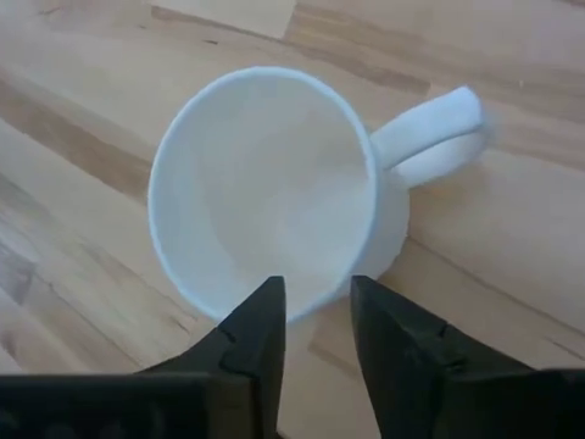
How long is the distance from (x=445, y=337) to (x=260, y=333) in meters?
0.032

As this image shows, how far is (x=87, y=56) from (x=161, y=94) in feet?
0.301

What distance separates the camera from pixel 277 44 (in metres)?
0.244

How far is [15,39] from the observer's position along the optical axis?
14.03 inches

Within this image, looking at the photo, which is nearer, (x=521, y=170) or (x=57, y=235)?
(x=521, y=170)

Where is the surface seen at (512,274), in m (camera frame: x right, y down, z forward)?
(0.103, 0.026, 0.187)

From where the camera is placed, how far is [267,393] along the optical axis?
0.071 meters

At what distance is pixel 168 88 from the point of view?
27.7 cm

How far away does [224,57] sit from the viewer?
0.850 feet

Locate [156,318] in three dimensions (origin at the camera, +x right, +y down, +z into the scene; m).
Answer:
(-0.094, 0.068, 0.268)

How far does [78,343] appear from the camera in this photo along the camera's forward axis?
0.298m

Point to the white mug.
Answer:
(277, 189)

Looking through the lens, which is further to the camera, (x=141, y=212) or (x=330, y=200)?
(x=141, y=212)

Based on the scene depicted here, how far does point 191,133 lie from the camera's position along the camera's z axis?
0.153 metres

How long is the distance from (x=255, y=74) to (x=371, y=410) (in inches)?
6.91

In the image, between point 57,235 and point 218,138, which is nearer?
point 218,138

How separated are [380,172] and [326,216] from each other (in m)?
0.087

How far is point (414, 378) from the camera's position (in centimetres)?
6.6
